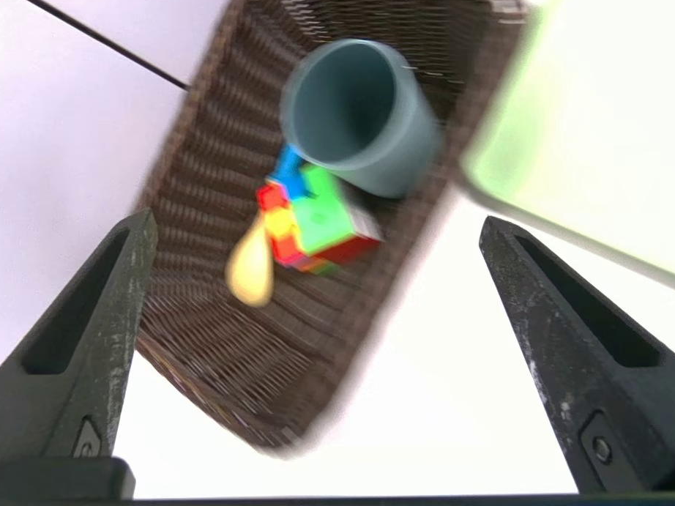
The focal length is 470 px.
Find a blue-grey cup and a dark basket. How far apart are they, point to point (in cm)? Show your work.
Blue-grey cup: at (362, 127), depth ≈ 34.5 cm
Dark basket: at (254, 360), depth ≈ 34.5 cm
Difference in the image plane ≈ 18.7 cm
Depth difference = 34.5 - 34.5 = 0.0 cm
Straight-line distance = √(difference in the image plane² + depth difference²) = √(18.7² + 0.0²) = 18.7 cm
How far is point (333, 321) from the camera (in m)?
0.359
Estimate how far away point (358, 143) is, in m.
0.351
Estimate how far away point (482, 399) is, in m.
0.309
